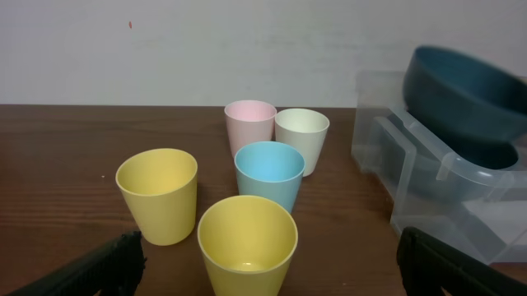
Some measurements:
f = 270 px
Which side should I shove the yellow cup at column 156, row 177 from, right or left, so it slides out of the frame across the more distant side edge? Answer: left
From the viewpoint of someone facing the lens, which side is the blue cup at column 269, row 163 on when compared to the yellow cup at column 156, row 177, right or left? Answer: left
